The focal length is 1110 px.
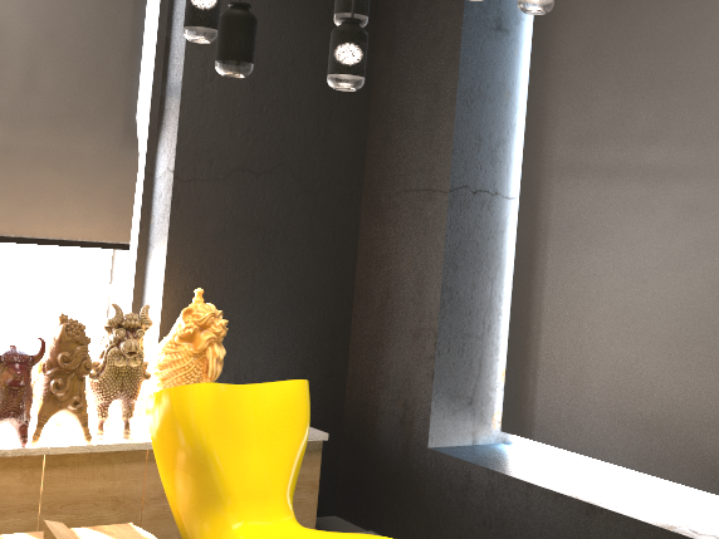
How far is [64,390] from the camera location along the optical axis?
4473 millimetres

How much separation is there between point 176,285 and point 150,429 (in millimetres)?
1072

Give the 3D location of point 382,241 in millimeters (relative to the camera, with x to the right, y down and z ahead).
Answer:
(117, -143, 5673)

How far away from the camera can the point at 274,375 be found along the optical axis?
220 inches

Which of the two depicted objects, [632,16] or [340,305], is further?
[340,305]

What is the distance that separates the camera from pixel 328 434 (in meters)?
5.83

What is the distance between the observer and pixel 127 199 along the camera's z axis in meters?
5.27

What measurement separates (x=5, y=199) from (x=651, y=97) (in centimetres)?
290

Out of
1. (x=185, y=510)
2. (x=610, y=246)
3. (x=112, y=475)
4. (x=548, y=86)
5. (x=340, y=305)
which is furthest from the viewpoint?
(x=340, y=305)

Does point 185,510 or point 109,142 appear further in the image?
point 109,142

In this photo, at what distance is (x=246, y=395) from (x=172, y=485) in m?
0.43

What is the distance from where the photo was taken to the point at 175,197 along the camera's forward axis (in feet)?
17.0

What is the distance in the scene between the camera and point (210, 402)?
4123mm

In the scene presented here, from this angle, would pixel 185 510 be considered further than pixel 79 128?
No

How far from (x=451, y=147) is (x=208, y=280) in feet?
4.35

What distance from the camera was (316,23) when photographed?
18.2 ft

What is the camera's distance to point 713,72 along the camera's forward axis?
4625 millimetres

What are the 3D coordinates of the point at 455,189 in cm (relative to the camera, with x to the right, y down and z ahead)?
(46, -39, 530)

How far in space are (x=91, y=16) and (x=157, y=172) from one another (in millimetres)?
798

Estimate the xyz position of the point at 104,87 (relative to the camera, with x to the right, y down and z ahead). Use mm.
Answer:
(-1200, -857, 5152)

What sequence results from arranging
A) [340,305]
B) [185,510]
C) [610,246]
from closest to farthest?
[185,510], [610,246], [340,305]

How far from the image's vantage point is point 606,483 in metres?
4.93

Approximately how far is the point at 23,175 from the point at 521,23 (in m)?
2.51
